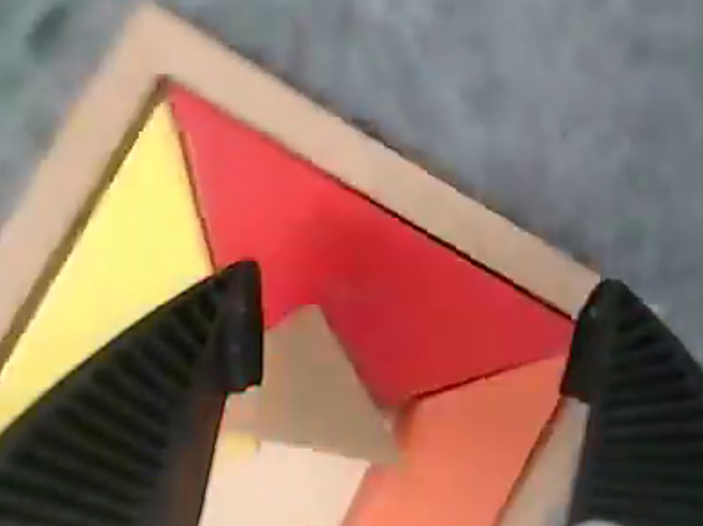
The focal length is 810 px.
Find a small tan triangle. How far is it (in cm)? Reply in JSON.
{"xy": [314, 402], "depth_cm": 15.7}
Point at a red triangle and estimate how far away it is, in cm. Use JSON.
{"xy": [422, 321], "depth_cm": 15.8}
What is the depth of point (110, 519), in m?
0.080
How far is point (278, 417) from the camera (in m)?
0.157
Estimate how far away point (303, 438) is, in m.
0.158
